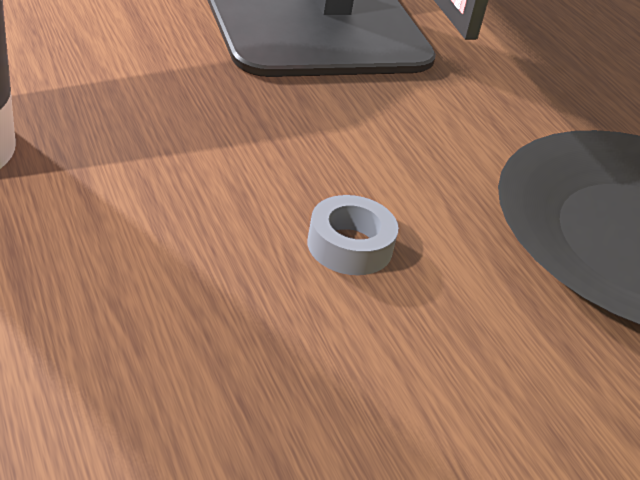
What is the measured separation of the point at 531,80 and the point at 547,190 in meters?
0.169

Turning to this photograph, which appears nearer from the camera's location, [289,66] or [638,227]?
[638,227]

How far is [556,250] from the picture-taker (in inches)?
22.18

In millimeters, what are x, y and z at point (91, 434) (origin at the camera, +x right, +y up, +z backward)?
(-107, -91, -425)

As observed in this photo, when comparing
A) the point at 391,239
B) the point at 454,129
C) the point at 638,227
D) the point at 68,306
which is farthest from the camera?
the point at 454,129

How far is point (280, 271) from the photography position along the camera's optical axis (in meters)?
0.529

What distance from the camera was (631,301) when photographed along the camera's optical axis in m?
0.536

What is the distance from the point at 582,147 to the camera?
0.653 m

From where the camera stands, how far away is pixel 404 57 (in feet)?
2.393

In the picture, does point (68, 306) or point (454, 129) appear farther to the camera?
point (454, 129)

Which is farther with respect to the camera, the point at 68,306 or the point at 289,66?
the point at 289,66

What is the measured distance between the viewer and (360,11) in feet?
2.565

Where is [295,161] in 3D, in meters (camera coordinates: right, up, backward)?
(-0.017, 0.053, -0.616)

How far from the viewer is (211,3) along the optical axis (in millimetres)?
760

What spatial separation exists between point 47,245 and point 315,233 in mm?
154

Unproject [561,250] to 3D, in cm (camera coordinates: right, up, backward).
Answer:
(15.1, -0.7, -56.7)

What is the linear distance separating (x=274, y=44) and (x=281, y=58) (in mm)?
22

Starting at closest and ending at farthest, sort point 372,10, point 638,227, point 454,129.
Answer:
point 638,227
point 454,129
point 372,10

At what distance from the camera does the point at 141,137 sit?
61.2 centimetres

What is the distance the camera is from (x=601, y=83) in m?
0.764

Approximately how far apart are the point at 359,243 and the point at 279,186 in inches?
3.47

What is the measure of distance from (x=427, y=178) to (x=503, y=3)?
31.5 cm

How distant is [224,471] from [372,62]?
1.295ft
